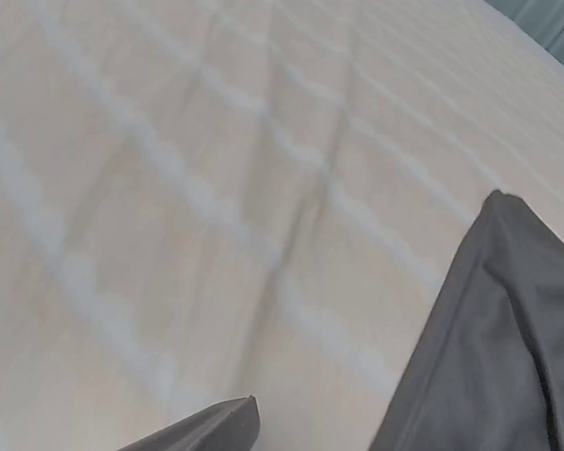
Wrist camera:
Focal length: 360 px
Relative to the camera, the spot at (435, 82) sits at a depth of 15.2 inches.
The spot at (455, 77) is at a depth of 16.6 inches.
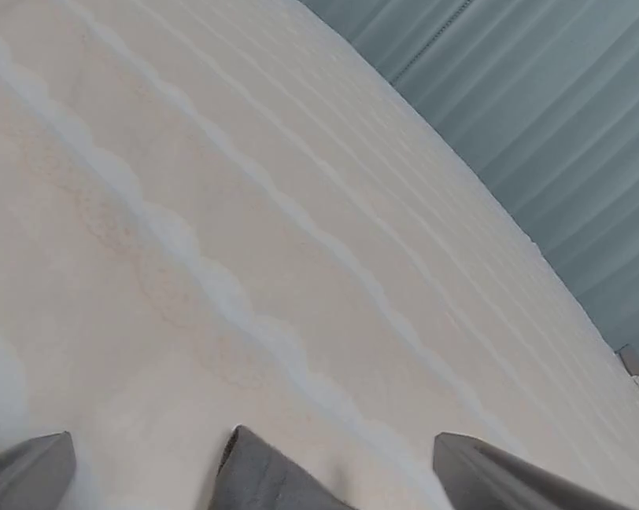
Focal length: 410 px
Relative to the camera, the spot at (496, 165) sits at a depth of 49.3 inches.
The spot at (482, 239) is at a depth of 20.7 inches.
